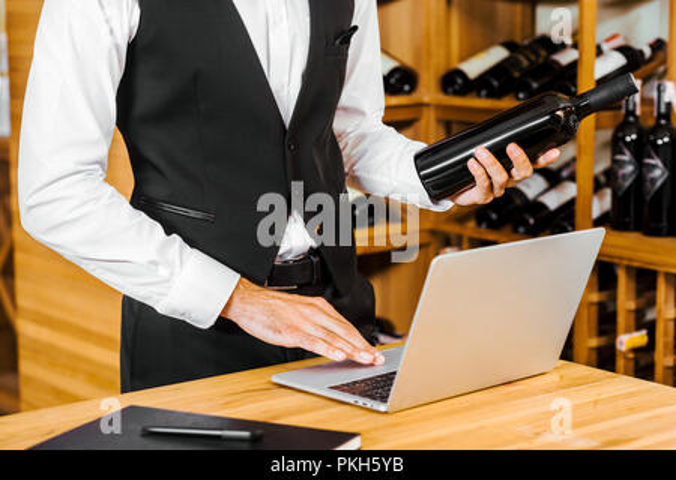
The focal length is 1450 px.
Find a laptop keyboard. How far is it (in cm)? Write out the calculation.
Pixel: (370, 387)
Edge pixels: (331, 389), (392, 384)
Size in pixels = sqrt((392 - 331)**2 + (389 - 384)**2) = 61 px
Real size ~ 6.9 cm
Distance from the camera = focal length * real size / size in pixels = 1450 * 6.9 / 61 = 164.0 cm
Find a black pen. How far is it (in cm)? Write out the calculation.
Pixel: (203, 432)
Edge pixels: (141, 431), (262, 437)
Size in pixels = sqrt((262 - 141)**2 + (437 - 431)**2) = 121 px
Real size ~ 11.9 cm
Distance from the camera = focal length * real size / size in pixels = 1450 * 11.9 / 121 = 142.6 cm
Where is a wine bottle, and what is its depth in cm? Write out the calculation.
Pixel: (517, 129)
Edge pixels: (419, 176), (634, 81)
Size in pixels = sqrt((634 - 419)**2 + (176 - 81)**2) = 235 px
Real size ~ 28.2 cm
Distance from the camera = focal length * real size / size in pixels = 1450 * 28.2 / 235 = 174.0 cm
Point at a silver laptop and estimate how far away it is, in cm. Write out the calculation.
Pixel: (473, 324)
Edge pixels: (293, 387), (603, 237)
Size in pixels = sqrt((603 - 293)**2 + (387 - 237)**2) = 344 px
Real size ~ 37.4 cm
Distance from the camera = focal length * real size / size in pixels = 1450 * 37.4 / 344 = 157.6 cm
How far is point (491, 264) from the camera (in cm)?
151.5
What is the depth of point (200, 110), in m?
1.81
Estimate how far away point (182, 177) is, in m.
1.83
